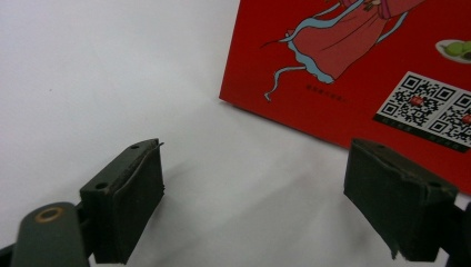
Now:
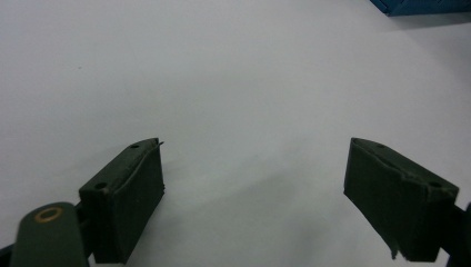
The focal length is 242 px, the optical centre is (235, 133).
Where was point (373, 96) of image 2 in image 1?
hidden
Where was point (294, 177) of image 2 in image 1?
[277, 165]
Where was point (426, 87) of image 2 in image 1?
hidden
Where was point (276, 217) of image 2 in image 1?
[257, 210]
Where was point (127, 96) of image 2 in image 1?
[99, 110]
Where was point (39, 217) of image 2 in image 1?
on the gripper
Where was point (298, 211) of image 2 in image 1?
[282, 201]
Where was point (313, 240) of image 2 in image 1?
[300, 229]
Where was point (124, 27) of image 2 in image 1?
[94, 43]
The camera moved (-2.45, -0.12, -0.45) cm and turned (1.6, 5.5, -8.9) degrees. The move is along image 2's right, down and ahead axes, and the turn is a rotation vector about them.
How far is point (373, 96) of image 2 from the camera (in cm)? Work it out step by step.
Match in image 1: hidden, so can't triangulate
Estimated depth ≈ 18.3 cm
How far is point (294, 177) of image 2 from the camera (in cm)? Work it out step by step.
Match in image 1: (277, 165)
Lens distortion: small
Without the rotation = (277, 165) rotated by (-1.6, -5.5, 8.9) degrees = (248, 176)
Shift in x = 248 - 294 = -46 px
Pixels from centre = 248 - 235 = 13 px
Depth = (focal length × move right - pixels from centre × move ahead) / shift = (242 × (-2.45) - 13 × (-0.45)) / (-46) = (-592.9 - (-5.85)) / (-46) = -587.05 / (-46) = 12.8 cm
